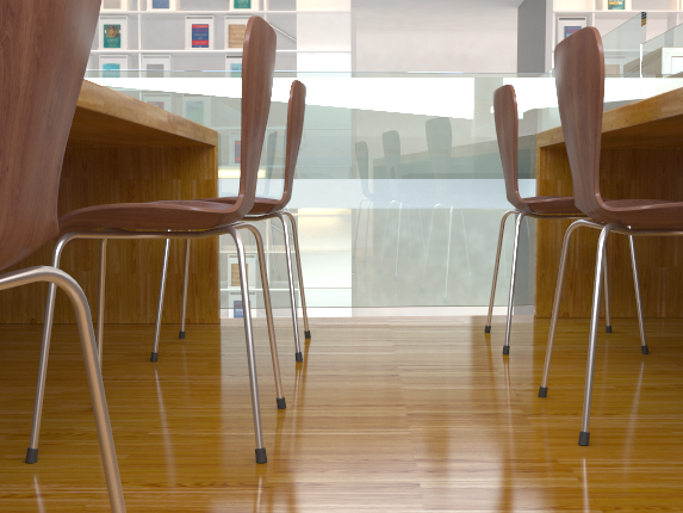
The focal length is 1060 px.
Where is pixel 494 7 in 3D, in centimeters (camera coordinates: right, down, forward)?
(163, -264, 1135)

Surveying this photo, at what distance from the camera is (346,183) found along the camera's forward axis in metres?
3.47

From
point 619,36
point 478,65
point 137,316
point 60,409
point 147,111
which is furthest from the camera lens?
point 478,65

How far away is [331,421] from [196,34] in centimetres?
772

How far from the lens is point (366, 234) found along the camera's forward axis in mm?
3484

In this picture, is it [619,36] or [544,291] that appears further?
[619,36]

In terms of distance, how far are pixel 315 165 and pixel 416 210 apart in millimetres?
364

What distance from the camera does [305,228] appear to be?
3472 millimetres

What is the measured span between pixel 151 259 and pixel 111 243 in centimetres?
13

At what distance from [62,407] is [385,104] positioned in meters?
1.74

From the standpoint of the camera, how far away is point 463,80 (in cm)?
347

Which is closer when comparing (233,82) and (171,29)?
(233,82)

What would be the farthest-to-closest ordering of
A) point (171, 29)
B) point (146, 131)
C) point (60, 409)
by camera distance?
point (171, 29)
point (146, 131)
point (60, 409)

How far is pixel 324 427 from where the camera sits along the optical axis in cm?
188

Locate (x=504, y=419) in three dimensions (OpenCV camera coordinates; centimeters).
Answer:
(30, 30, 194)

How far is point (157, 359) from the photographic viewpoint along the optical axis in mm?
2649

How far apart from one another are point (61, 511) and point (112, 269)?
1990 mm

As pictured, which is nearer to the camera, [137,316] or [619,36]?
[137,316]

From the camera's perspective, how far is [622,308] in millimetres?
3470

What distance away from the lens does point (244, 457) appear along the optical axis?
1.68 meters

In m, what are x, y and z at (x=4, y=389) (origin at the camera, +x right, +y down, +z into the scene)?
(-0.72, 0.28, 2.26)

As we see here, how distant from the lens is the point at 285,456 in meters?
1.68

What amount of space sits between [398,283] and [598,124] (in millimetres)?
1777
